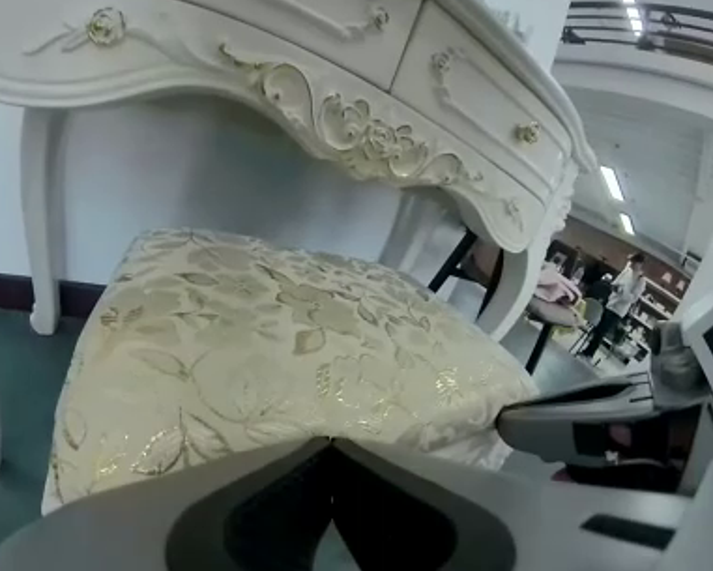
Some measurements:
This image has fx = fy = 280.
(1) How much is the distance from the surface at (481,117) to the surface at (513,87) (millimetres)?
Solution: roughly 70mm
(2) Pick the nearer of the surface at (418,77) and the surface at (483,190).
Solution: the surface at (418,77)
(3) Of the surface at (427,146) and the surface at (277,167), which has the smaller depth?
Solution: the surface at (427,146)
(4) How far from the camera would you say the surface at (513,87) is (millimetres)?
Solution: roughly 307mm
